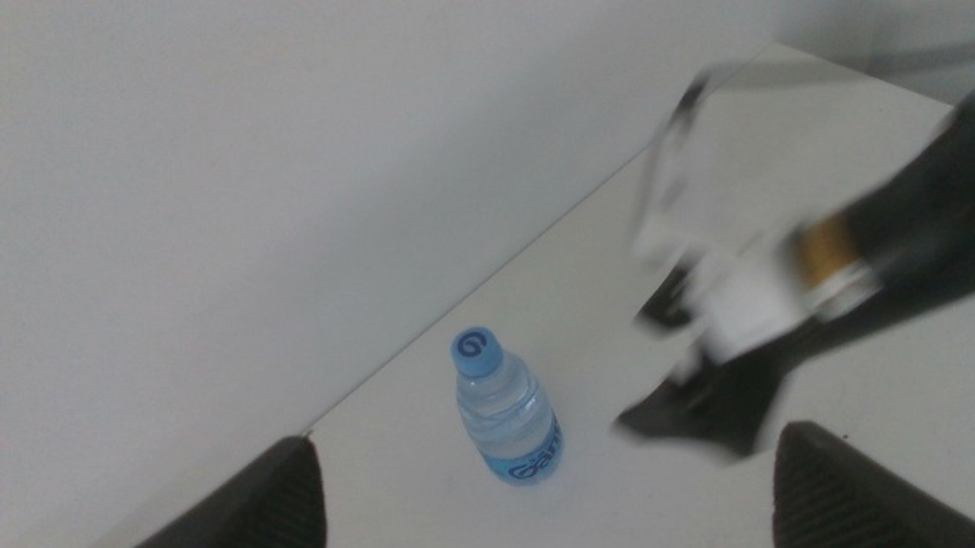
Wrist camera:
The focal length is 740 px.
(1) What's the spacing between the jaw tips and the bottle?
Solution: 40.0 cm
